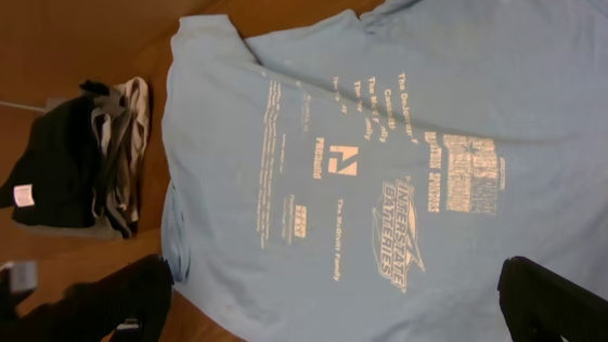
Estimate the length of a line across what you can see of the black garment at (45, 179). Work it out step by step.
True size ≈ 19.4 cm
Edge pixels: (41, 224), (52, 111)
Apparent size = √((52 - 41)² + (224 - 111)²) = 114 px
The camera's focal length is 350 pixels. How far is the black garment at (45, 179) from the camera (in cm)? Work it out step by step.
Depth = focal length × true size / apparent size = 350 × 19.4 / 114 = 59.6 cm
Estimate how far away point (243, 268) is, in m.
0.511
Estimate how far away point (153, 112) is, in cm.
67.9
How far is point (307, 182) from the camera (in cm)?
47.9
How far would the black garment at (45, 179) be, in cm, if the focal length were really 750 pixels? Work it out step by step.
Depth = focal length × true size / apparent size = 750 × 19.4 / 114 = 127.6 cm
